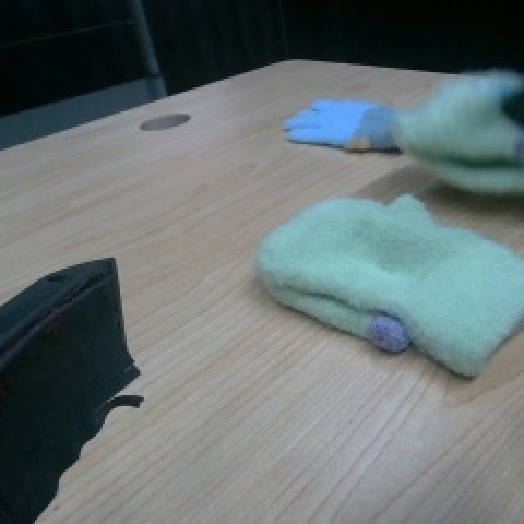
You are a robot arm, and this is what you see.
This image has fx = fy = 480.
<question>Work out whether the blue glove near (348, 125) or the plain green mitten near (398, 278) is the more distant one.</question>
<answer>blue glove</answer>
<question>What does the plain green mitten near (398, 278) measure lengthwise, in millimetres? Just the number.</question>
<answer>106</answer>
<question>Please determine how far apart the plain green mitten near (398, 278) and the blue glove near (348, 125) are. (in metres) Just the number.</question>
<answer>0.212</answer>
